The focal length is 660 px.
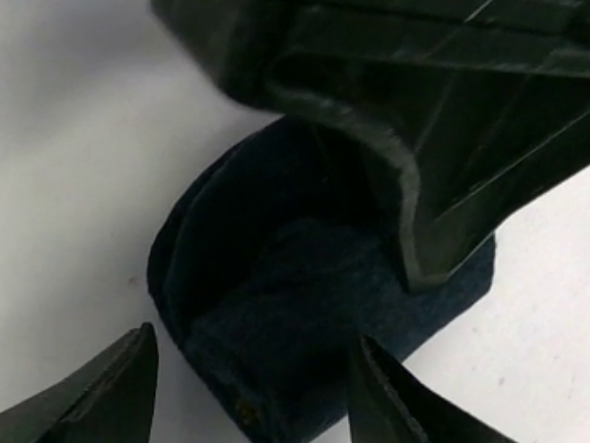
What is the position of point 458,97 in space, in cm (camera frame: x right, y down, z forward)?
(2.7, -2.0, 11.2)

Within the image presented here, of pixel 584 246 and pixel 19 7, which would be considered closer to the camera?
pixel 19 7

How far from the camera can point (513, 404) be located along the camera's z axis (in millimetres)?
226

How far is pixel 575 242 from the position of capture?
0.243m

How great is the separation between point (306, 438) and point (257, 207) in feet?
0.192

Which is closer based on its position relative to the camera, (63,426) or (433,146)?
(63,426)

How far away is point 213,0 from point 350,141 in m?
0.089

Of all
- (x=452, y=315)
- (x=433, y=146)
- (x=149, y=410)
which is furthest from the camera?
(x=452, y=315)

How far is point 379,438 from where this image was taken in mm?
102

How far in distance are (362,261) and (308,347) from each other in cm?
2.5

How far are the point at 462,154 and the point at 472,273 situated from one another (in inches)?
2.70

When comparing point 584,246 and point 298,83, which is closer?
point 298,83

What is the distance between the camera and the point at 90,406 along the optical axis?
0.096 m

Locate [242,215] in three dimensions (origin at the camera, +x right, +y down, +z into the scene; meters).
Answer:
(-0.013, -0.001, 0.167)

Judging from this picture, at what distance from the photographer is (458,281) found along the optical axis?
0.182 m

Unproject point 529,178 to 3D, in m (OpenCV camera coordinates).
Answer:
(0.051, -0.009, 0.147)

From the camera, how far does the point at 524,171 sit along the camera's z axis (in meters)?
0.146

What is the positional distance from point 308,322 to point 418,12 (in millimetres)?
96

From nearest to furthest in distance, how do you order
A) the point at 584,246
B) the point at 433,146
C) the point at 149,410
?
the point at 433,146
the point at 149,410
the point at 584,246

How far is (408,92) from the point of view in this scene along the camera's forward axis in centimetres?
9.3

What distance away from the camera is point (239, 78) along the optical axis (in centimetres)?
6.8

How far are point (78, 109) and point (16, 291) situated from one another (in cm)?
4.9

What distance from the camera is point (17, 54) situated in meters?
0.164
